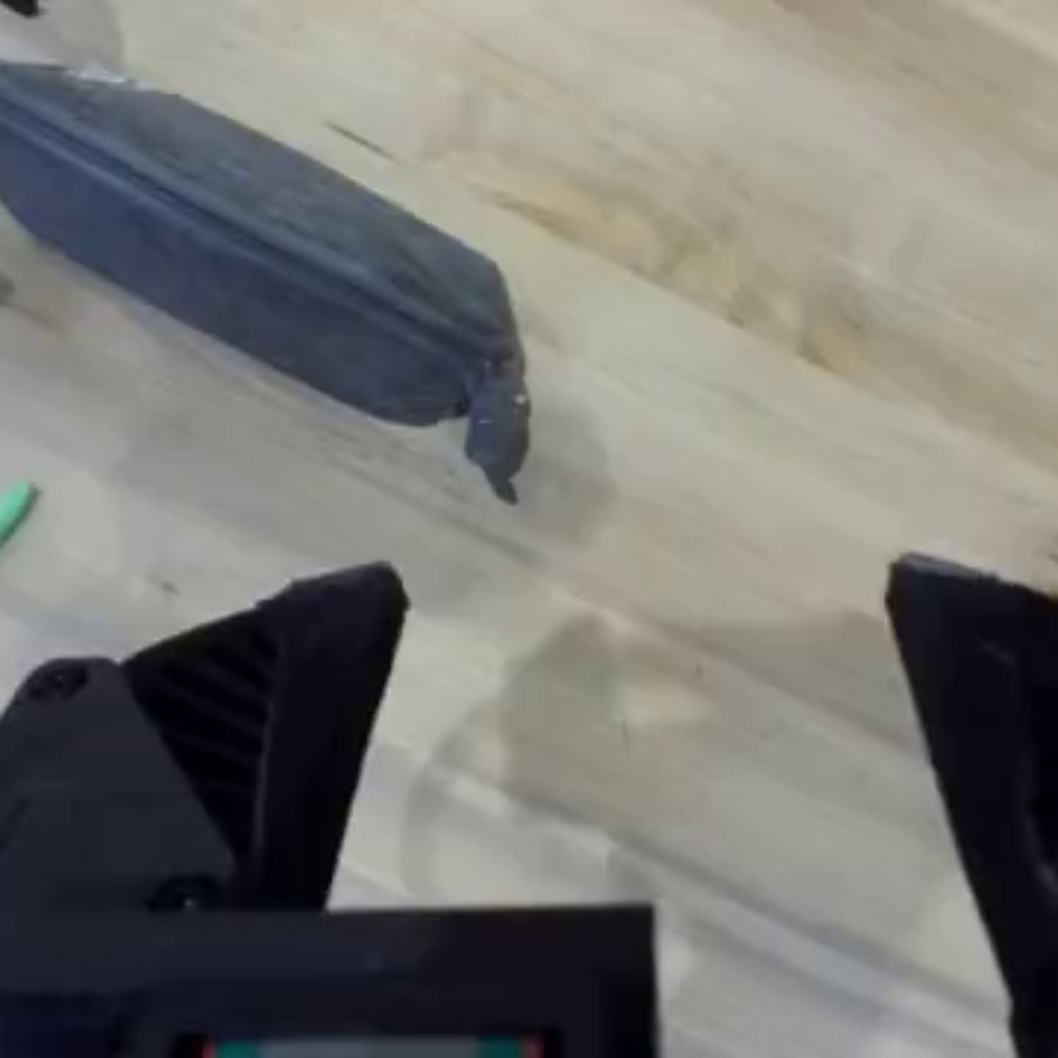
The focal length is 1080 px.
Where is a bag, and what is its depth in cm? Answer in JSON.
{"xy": [216, 239], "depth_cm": 37.0}
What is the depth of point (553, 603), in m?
0.459
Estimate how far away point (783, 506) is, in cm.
46.9
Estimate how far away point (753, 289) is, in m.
0.478
